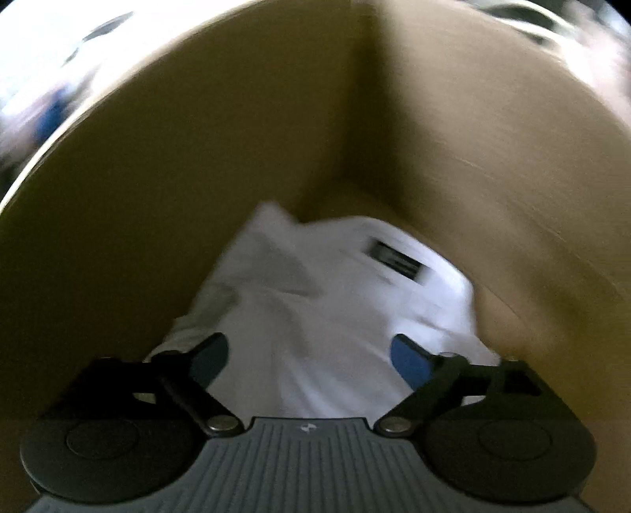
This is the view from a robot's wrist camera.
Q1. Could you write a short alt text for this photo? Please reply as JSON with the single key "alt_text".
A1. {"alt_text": "A robot gripper reaching down toward crumpled white fabric with a dark label inside a brown box"}

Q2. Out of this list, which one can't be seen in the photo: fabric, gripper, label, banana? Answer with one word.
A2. Banana

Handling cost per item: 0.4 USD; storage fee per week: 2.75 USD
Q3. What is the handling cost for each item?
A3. 0.4 USD

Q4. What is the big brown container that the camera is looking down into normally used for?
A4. It is normally used for storing or shipping things.

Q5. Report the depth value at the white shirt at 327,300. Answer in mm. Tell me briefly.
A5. From where the picture was taken, the white shirt at 327,300 is about 227 millimeters away.

